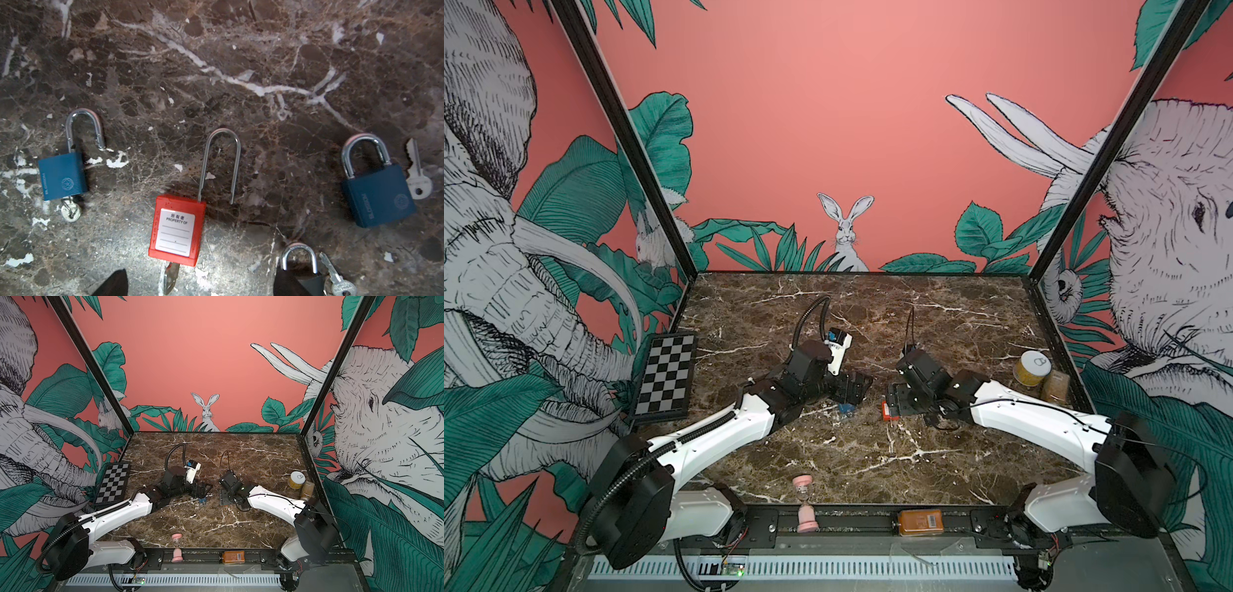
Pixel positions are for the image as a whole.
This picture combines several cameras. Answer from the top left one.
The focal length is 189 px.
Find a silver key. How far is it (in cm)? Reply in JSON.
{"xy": [70, 211], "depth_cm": 17.0}
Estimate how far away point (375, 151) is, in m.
0.146
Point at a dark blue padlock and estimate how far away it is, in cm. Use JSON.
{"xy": [380, 195], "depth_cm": 13.3}
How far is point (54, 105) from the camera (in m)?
0.179
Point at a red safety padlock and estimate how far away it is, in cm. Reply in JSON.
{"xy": [178, 228], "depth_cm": 14.4}
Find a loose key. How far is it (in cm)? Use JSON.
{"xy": [417, 175], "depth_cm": 14.2}
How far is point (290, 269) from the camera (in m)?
0.154
